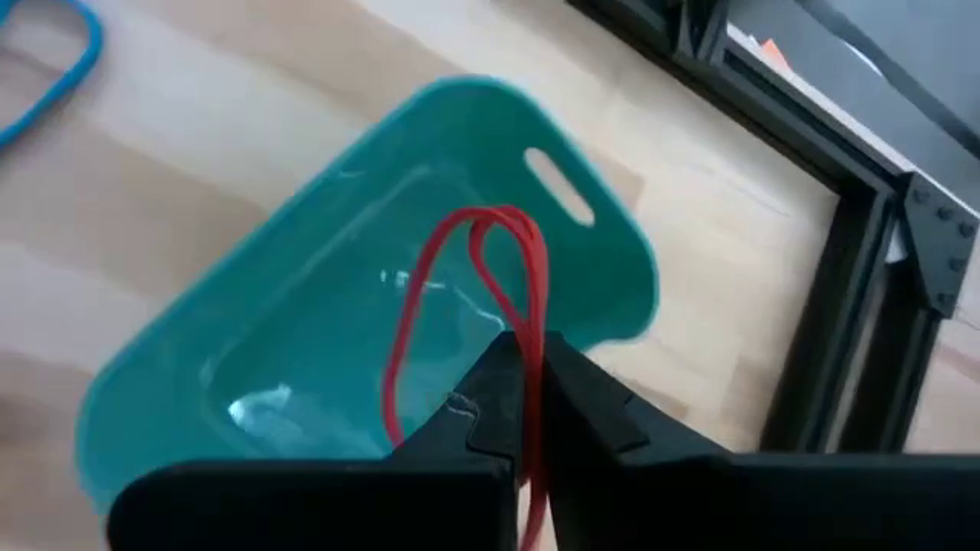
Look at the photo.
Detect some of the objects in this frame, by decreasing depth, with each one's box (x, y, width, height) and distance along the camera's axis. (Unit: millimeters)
1. black metal frame: [570, 0, 407, 452]; 264 mm
2. teal plastic tray: [77, 77, 580, 434]; 183 mm
3. blue loop: [0, 0, 103, 150]; 165 mm

